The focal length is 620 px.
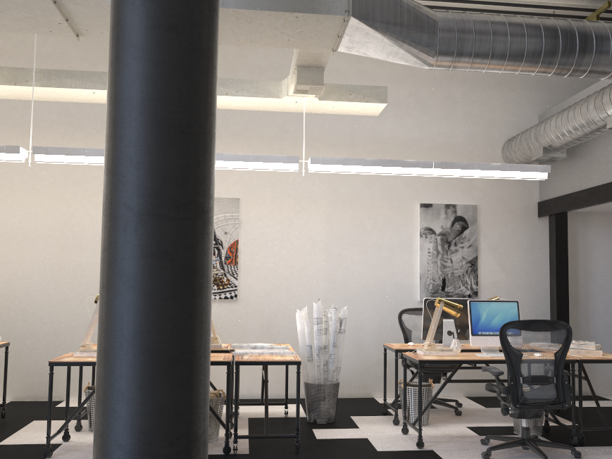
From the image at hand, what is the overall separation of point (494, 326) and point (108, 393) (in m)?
3.79

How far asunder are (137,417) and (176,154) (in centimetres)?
118

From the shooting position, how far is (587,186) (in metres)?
6.66

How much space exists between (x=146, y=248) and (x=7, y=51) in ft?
18.6

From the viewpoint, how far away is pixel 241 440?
5296mm

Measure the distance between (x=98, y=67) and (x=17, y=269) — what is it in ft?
8.18

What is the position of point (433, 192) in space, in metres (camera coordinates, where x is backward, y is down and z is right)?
(-7.64, -0.45, 1.57)

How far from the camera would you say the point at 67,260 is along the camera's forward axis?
281 inches

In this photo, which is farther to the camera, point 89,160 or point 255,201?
point 255,201

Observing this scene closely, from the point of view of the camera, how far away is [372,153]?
24.9ft

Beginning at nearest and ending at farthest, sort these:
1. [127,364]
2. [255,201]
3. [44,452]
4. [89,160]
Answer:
[127,364] < [44,452] < [89,160] < [255,201]

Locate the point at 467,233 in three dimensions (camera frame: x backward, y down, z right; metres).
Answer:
(-7.59, 0.05, 1.98)

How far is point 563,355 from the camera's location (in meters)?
4.79

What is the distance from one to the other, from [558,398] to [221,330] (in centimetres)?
386

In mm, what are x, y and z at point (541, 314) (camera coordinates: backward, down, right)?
(-7637, 1049, 2917)

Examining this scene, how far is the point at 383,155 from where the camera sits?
761 centimetres

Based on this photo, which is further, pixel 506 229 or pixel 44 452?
pixel 506 229

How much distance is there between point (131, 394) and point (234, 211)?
15.3 ft

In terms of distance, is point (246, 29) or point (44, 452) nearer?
point (246, 29)

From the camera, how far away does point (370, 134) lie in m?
7.62

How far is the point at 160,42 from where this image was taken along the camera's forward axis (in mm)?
2887

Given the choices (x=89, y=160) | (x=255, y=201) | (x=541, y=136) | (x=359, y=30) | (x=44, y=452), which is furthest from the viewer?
(x=255, y=201)

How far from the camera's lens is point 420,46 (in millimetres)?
4078
